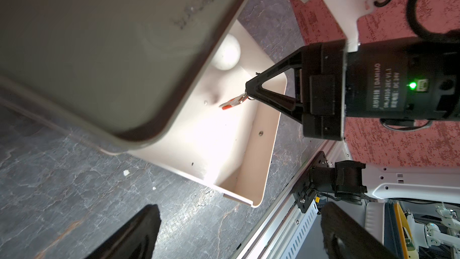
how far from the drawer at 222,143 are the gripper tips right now The separation between the fingertips and the drawer at 222,143 measures 15.8 cm.
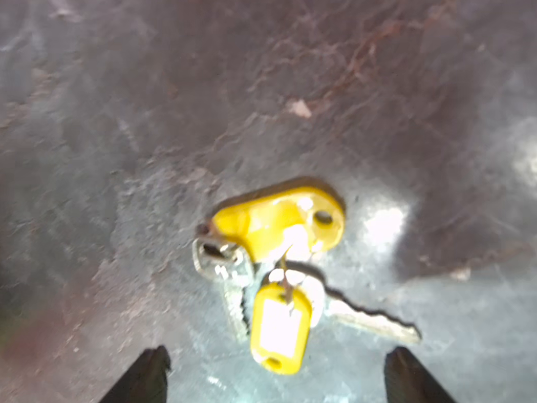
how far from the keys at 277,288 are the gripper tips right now The separation between the fingertips and the keys at 277,288 measures 3.1 cm.
